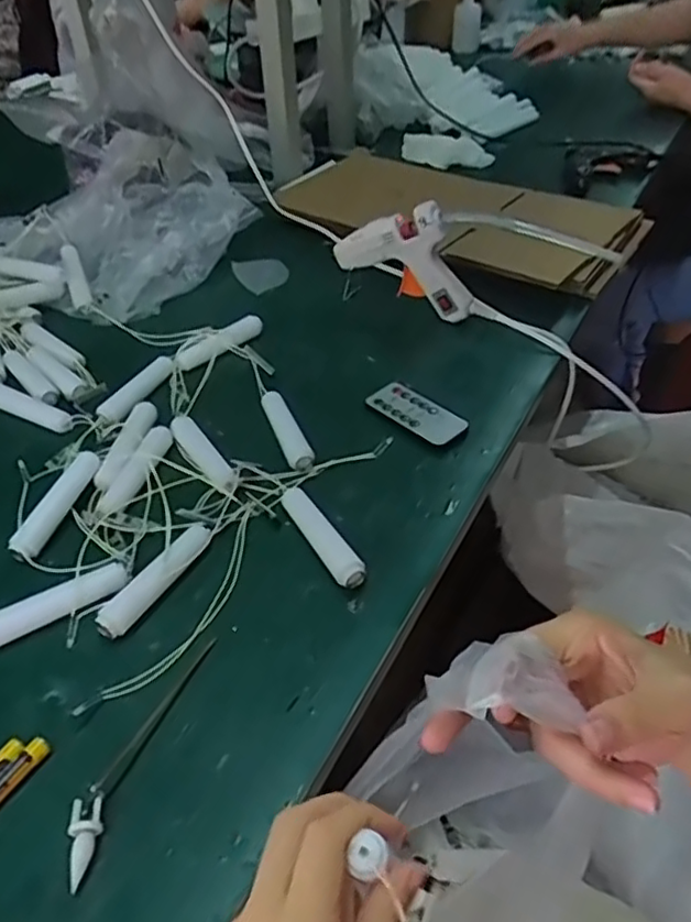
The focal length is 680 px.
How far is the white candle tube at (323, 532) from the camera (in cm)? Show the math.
Edges: (283, 493), (360, 585)
Actual span across the line of sight ≈ 7.9 cm
Span in the image = √((360 - 283)² + (585 - 493)²) = 120 px
Depth = focal length · actual span / span in the image = 680 · 7.9 / 120 = 44.8 cm
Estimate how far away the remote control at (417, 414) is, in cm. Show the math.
Edges: (377, 390), (457, 438)
Actual span across the line of sight ≈ 7.5 cm
Span in the image = √((457 - 377)² + (438 - 390)²) = 93 px
Depth = focal length · actual span / span in the image = 680 · 7.5 / 93 = 54.8 cm
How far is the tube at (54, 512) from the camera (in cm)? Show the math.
Edges: (94, 453), (17, 556)
Actual span across the line of sight ≈ 9.0 cm
Span in the image = √((94 - 17)² + (556 - 453)²) = 129 px
Depth = focal length · actual span / span in the image = 680 · 9.0 / 129 = 47.4 cm
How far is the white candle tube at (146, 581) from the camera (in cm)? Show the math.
Edges: (207, 528), (101, 633)
Actual span across the line of sight ≈ 9.4 cm
Span in the image = √((207 - 101)² + (633 - 528)²) = 149 px
Depth = focal length · actual span / span in the image = 680 · 9.4 / 149 = 42.9 cm
